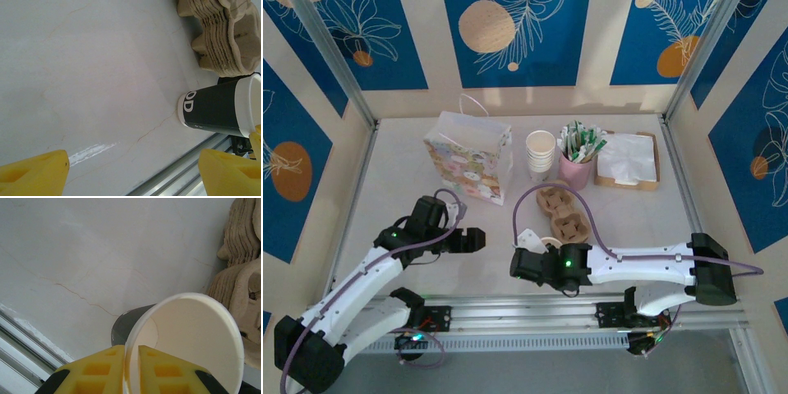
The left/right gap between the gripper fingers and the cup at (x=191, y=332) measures 5 cm to the right.
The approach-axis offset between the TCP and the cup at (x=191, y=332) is 4 cm.
